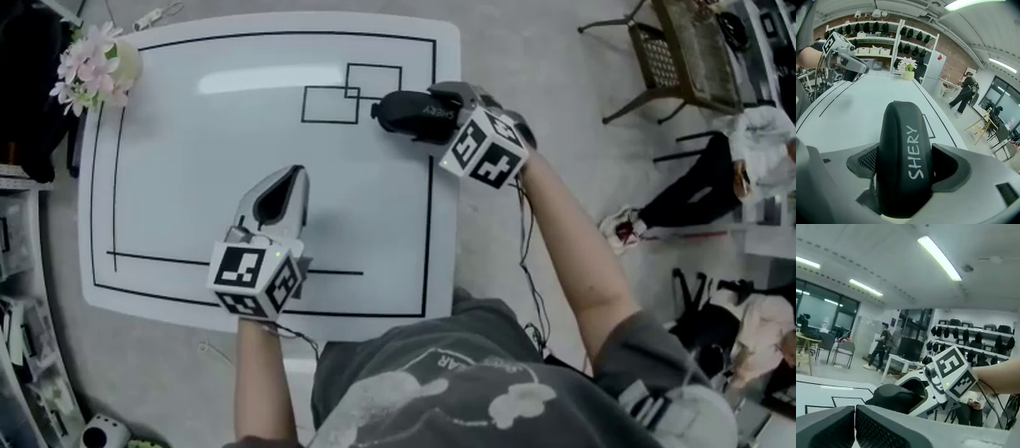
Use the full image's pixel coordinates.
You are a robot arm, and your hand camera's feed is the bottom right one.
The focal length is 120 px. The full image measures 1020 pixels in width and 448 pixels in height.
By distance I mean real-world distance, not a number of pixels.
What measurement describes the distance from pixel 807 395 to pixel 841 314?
15.006 feet

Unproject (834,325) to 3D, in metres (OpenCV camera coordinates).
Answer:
(-2.698, -0.421, 3.923)

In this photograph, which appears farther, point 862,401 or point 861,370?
point 861,370

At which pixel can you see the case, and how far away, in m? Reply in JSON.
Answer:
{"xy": [897, 397], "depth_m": 0.239}

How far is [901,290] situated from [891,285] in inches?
18.13

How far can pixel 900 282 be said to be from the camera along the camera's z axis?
375.5 centimetres

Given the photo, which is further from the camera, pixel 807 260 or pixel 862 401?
pixel 807 260

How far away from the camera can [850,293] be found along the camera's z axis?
13.815ft

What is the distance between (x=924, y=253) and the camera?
2.369 metres

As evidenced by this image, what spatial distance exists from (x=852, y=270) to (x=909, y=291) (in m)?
2.053

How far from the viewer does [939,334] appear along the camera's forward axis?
329.4cm

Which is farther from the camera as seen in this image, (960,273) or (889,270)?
(889,270)

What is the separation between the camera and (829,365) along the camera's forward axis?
8.242ft

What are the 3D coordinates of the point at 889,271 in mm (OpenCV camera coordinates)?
(-413, -1791, 3208)

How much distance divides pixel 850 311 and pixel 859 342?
1.283 meters

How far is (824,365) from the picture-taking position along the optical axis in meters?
2.358

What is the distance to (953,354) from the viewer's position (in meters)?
0.266

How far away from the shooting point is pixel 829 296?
3739mm
